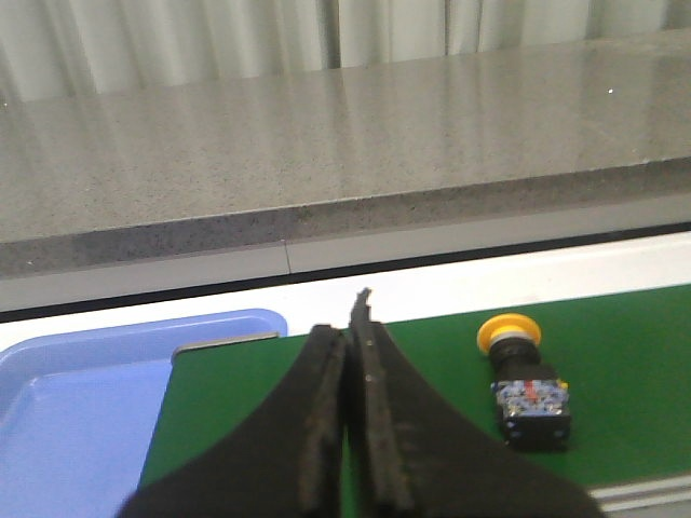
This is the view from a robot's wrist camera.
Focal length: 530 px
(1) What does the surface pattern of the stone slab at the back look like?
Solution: It is a grayish-brown stone with a fine speckled pattern.
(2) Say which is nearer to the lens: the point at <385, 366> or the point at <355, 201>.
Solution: The point at <385, 366>
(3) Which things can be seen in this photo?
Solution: A blue tray, dark green tray-like surfaces, a dark object with an orange-yellow end, a speckled stone slab, a pale curtain-like backdrop and a dark blurry gripper are in view.
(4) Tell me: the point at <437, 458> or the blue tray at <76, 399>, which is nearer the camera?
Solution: The point at <437, 458>
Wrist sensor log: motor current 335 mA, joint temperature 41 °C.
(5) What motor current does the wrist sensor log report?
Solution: 335 mA
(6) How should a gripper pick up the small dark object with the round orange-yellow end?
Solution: Grip it gently across its narrow middle.
